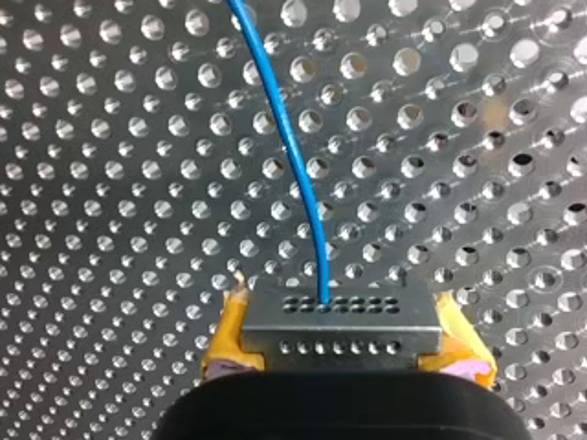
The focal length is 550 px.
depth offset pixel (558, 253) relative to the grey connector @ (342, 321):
3.5 in
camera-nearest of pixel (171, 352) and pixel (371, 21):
pixel (371, 21)
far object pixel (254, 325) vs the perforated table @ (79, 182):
the perforated table @ (79, 182)
